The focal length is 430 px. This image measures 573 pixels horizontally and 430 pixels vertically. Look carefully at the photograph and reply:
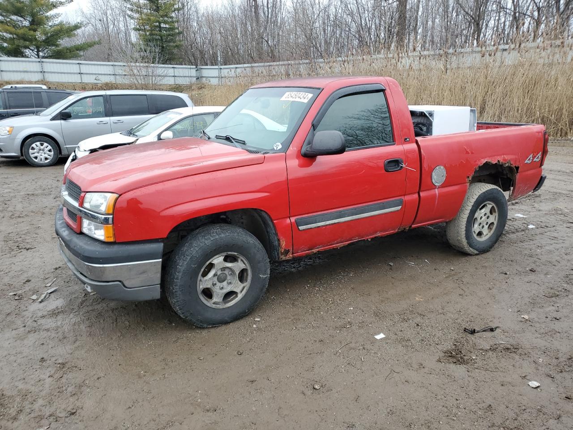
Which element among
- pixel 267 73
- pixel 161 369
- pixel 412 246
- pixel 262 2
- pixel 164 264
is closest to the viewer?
pixel 161 369

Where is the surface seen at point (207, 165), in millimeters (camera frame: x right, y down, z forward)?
(-602, -371, 3238)

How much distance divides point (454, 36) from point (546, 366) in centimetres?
2101

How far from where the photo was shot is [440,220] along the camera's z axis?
4.54 metres

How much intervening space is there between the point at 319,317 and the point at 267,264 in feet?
2.10

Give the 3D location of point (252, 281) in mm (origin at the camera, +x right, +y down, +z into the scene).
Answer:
(-279, 546, 3533)

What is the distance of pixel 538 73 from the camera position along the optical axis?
1106cm

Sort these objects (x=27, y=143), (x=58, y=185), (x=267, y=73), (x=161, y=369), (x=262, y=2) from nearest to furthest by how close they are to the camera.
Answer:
(x=161, y=369) < (x=58, y=185) < (x=27, y=143) < (x=267, y=73) < (x=262, y=2)

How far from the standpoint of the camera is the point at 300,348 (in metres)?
3.21

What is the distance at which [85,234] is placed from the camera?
3.24 meters

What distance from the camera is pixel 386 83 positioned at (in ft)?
13.6

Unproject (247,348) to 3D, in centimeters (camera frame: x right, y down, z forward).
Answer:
(-29, 101, 322)

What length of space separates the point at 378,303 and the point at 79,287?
113 inches

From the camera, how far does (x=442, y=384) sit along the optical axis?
2809 mm

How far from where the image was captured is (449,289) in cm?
412

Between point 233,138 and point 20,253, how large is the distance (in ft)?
10.0

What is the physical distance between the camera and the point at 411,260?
479cm

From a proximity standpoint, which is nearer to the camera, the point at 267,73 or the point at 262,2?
the point at 267,73

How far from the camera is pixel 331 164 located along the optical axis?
12.1 feet

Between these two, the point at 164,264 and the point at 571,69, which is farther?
the point at 571,69

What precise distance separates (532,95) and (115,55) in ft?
106

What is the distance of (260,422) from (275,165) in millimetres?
1869

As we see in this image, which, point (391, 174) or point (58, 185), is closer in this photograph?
point (391, 174)
